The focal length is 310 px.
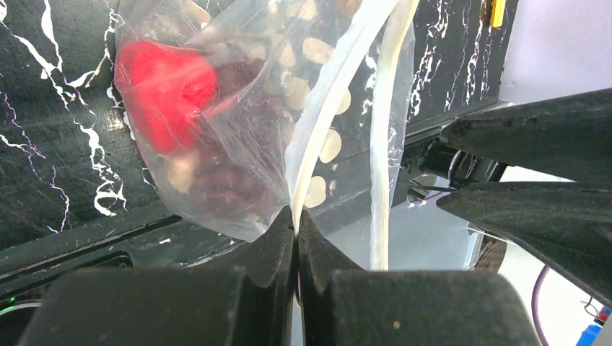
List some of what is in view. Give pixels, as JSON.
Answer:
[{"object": "pale zipper strip", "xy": [309, 143]}]

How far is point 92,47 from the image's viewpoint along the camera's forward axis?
0.821 feet

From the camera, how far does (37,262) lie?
282 millimetres

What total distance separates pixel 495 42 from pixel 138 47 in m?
0.62

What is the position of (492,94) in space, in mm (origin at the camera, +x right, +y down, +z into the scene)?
(404, -173, 649)

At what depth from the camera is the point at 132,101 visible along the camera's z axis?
0.858 feet

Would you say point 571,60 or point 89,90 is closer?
point 89,90

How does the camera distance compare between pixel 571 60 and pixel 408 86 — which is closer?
pixel 408 86

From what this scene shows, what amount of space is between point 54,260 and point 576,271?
377mm

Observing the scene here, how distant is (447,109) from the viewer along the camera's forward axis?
1.873 feet

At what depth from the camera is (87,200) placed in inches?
11.34

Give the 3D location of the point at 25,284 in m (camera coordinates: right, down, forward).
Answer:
(-0.253, 0.100, 0.284)

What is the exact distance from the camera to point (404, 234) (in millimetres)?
645

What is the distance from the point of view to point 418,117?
53.1 centimetres

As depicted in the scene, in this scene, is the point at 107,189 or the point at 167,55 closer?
the point at 167,55

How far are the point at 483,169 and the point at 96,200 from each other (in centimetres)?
50.3

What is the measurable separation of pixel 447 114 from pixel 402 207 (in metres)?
0.19

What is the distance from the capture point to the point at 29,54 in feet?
0.76
